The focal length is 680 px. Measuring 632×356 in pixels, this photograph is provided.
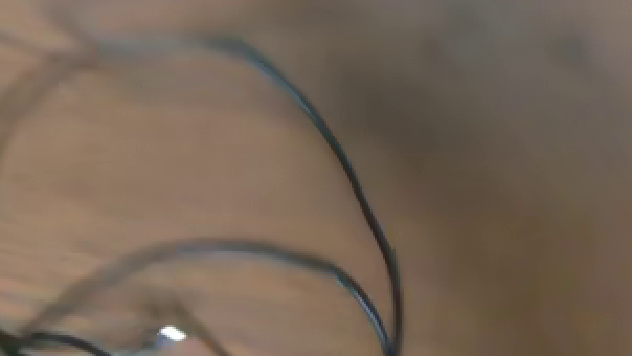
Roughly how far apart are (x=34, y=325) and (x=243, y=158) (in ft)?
0.52

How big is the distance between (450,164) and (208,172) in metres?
0.15

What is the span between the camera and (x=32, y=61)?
41.6 cm

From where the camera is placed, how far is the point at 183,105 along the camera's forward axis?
42.5 cm

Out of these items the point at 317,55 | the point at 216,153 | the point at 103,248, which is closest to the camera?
the point at 103,248

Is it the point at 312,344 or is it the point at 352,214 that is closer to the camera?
the point at 312,344

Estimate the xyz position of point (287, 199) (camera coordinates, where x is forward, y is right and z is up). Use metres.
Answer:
(0.420, -0.018, -0.014)

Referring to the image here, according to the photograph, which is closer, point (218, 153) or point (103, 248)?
point (103, 248)

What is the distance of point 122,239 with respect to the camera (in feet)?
1.30

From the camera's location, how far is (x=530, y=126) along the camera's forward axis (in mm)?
462

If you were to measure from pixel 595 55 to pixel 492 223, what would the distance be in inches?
5.61

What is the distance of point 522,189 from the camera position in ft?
1.47

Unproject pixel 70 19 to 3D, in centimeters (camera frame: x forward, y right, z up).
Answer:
(42.8, -15.7, 10.0)

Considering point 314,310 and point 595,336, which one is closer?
point 314,310

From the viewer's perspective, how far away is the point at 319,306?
405 millimetres

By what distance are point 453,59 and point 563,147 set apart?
0.303 ft

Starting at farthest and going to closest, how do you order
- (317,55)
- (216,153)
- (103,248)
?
(317,55) > (216,153) > (103,248)

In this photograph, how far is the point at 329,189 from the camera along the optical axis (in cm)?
42.7

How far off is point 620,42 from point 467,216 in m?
0.17

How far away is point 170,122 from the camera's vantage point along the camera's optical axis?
0.42 meters

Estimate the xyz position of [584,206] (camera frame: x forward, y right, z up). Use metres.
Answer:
(0.454, 0.171, -0.019)

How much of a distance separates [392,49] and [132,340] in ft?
0.82

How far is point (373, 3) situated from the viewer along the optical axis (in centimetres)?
46.8
